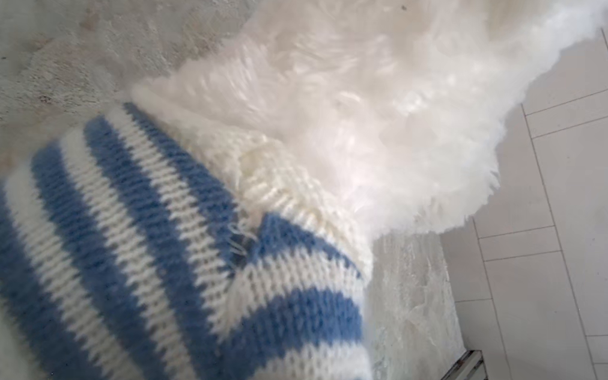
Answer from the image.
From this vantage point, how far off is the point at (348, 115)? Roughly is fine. Roughly 4 inches.
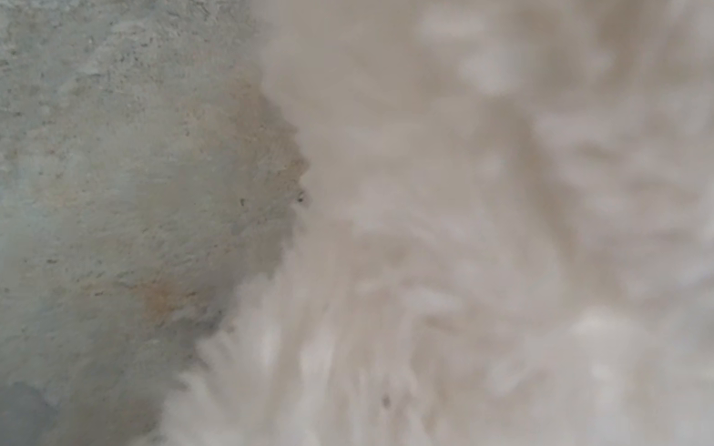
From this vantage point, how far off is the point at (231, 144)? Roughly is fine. Roughly 7 inches.
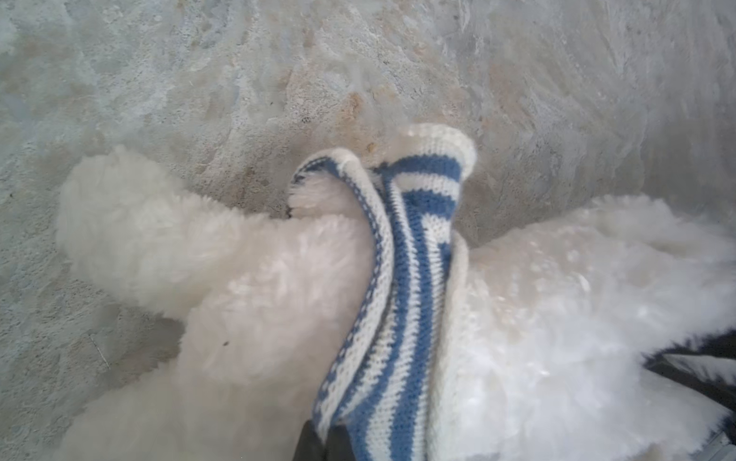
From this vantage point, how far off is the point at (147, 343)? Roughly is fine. Roughly 7 inches.
